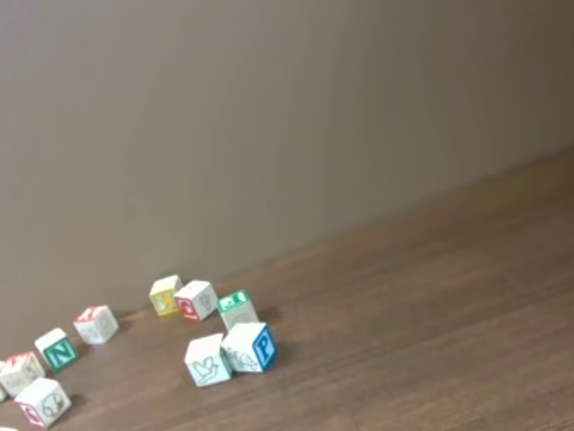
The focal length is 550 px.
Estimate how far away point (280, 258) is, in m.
0.64
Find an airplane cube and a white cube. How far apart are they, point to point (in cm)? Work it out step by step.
Airplane cube: at (249, 346), depth ~ 43.8 cm
White cube: at (206, 365), depth ~ 44.8 cm
Offset in the image plane ~ 3.9 cm
Depth offset = 44.8 - 43.8 = 1.0 cm
Straight-line distance = sqrt(offset in the image plane**2 + depth offset**2) = sqrt(3.9**2 + 1.0**2) = 4.0 cm
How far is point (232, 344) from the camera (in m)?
0.45
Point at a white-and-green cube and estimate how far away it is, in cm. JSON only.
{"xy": [234, 305], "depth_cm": 50.3}
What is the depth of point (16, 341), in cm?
63.8
